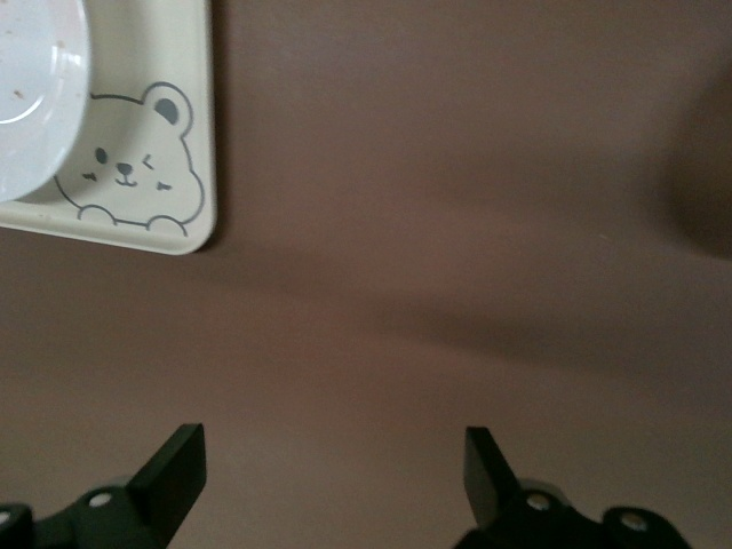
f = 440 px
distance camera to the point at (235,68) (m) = 0.263
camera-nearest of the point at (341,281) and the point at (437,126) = point at (437,126)
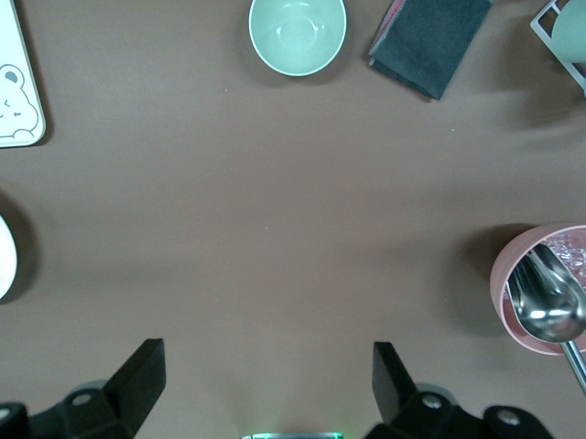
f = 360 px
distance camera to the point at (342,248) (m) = 0.557
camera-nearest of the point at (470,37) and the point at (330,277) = point at (470,37)
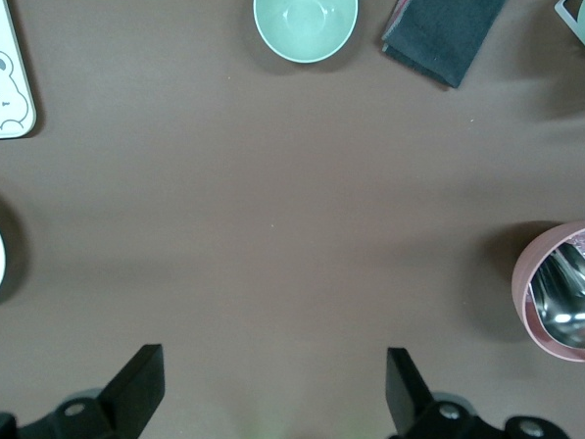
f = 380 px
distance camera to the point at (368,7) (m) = 0.469
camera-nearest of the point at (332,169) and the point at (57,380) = point at (332,169)
